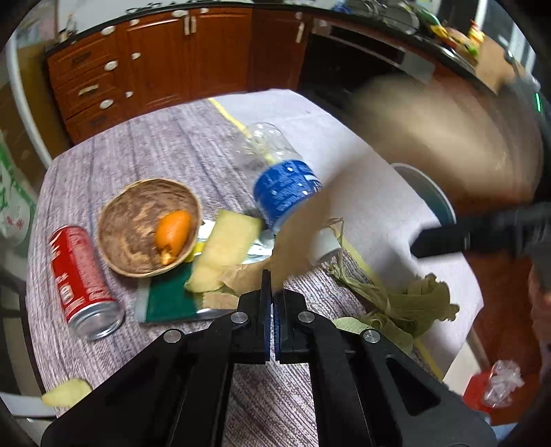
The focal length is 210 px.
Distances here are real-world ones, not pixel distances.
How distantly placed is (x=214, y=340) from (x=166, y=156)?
0.263 meters

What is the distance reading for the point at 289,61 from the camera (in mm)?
880

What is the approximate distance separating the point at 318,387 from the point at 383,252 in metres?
0.207

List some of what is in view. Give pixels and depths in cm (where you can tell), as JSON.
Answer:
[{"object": "brown paper strip", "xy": [300, 234]}, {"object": "red can", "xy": [79, 275]}, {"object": "brown bowl", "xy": [138, 248], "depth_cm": 16.8}, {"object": "green packet", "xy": [169, 299], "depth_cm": 14.5}, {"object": "blue label", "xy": [286, 193], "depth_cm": 17.1}]

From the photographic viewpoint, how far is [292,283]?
0.606ft

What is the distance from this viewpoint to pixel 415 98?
1.655 feet

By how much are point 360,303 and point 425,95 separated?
725mm

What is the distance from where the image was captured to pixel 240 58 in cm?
107.9

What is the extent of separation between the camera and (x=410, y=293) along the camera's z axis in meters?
0.157

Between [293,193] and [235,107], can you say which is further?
[235,107]

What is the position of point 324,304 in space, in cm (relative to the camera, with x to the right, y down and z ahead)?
(5.0, 7.4, 17.7)

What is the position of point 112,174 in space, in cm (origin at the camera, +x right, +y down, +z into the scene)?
(-21.7, -6.7, 22.8)

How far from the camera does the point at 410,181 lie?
460 millimetres

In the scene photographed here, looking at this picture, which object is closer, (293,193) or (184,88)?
(293,193)

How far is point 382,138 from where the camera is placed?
28.08 inches

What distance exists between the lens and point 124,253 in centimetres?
15.3

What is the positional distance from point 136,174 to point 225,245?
166 mm

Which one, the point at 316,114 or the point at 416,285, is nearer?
the point at 416,285
